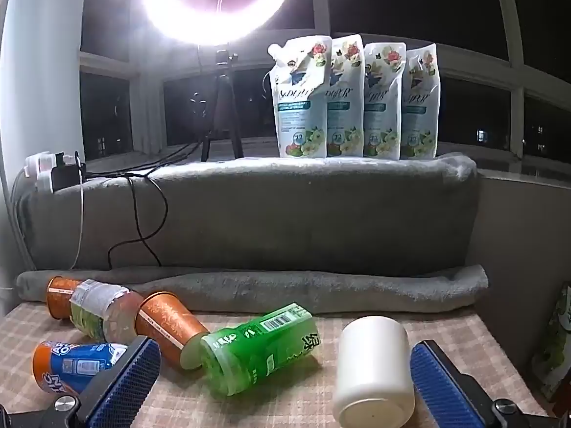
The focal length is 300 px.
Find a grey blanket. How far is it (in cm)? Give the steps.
Pixel: (203, 291)
Opposite edges: (252, 271), (252, 312)
Apparent span = 312 - 271 = 41 px
Real span ~ 5.7 cm
Distance = focal length * real span / apparent span = 300 * 5.7 / 41 = 41.7 cm
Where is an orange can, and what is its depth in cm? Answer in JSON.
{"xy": [59, 288], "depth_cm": 36.9}
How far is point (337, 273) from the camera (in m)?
0.44
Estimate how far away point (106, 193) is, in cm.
41.5
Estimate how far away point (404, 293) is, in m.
0.38
